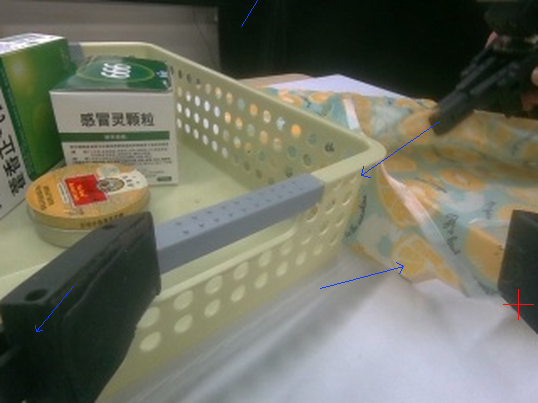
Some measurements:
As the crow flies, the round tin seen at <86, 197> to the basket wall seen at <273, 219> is 15cm.
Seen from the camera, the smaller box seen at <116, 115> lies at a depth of 26cm.
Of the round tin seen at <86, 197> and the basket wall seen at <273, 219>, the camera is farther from the round tin.
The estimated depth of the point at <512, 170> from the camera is 34cm.
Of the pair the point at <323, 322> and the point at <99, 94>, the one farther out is the point at <99, 94>.
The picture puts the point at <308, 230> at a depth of 20cm.
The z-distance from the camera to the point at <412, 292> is 22cm.
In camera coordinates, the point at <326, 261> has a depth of 24cm.
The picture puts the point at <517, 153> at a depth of 34cm.
